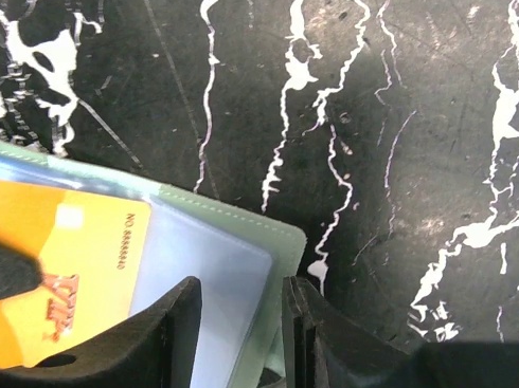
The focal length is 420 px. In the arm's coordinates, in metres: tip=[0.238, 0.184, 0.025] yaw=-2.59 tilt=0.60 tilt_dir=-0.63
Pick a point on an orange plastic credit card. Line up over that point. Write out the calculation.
Orange plastic credit card: at (85, 237)
Going straight down, the gripper lands at: (246, 274)
Error right in the image: about -0.059 m
Error up in the image: about 0.014 m
Image right, in the arm's axes = (cos(yaw), sin(yaw)) = (cos(-2.59), sin(-2.59)) = (-0.852, -0.524)
Image up, in the arm's axes = (-sin(yaw), cos(yaw)) = (0.524, -0.852)
Move = error right * image right + error up * image up = -0.059 * (-0.852, -0.524) + 0.014 * (0.524, -0.852) = (0.058, 0.019) m
Target = tip + move = (0.238, 0.184) + (0.058, 0.019) = (0.296, 0.203) m
Length of the move = sqrt(0.058^2 + 0.019^2) = 0.061 m
Lined up to begin with (within 0.02 m)? 0.061 >= 0.02, so no
